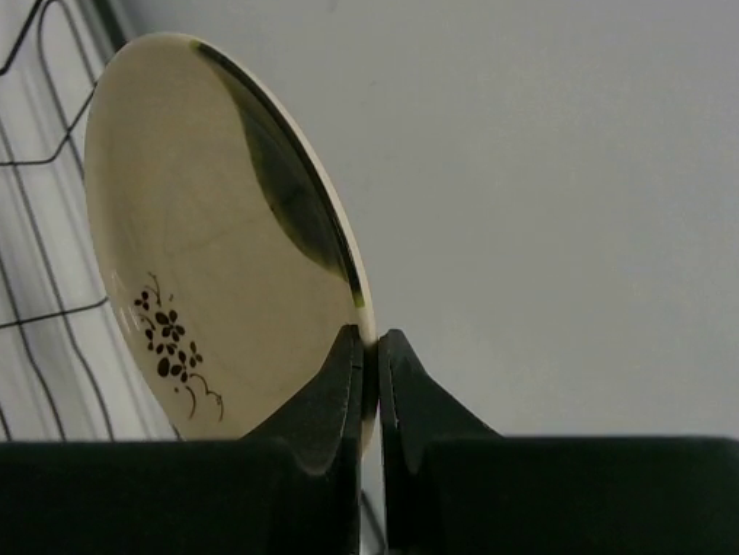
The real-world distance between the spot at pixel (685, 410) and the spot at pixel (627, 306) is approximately 7cm.
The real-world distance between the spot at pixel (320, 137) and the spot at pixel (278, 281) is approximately 32cm.
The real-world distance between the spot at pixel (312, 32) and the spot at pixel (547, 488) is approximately 48cm.
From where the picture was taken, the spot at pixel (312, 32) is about 46cm away.
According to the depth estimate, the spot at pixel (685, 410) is 33cm from the camera.
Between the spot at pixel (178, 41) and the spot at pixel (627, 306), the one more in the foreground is the spot at pixel (178, 41).
